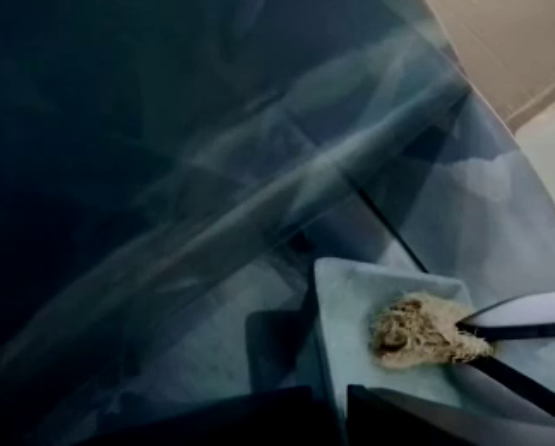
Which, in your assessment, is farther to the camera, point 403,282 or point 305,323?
point 403,282

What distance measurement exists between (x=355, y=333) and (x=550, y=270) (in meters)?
0.178

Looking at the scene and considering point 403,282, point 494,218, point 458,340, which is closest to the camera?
point 458,340

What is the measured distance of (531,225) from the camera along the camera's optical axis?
14.3cm

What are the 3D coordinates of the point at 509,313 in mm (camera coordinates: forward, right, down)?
(100, 125, 46)

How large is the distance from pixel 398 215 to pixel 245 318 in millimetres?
170

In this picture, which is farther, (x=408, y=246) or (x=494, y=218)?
(x=408, y=246)

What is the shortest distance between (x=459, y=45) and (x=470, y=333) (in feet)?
1.022

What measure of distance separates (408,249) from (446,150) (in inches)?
3.97

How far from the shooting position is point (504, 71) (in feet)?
0.679

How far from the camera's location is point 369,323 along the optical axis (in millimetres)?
144

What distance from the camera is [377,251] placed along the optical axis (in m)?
0.211

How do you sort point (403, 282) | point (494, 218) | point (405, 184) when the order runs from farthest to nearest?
1. point (405, 184)
2. point (494, 218)
3. point (403, 282)

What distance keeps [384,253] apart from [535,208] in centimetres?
13.0

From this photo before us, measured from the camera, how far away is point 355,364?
5.25 inches

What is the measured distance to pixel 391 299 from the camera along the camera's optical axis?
144 mm

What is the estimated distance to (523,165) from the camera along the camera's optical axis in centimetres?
13.7

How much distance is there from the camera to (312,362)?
0.106 m

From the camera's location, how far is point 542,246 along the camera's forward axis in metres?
0.140

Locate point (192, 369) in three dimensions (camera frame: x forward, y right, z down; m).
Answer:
(0.106, -0.041, 0.065)

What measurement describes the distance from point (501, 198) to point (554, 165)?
47mm

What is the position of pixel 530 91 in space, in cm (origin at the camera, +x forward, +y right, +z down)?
(19.6, 26.9, -16.1)
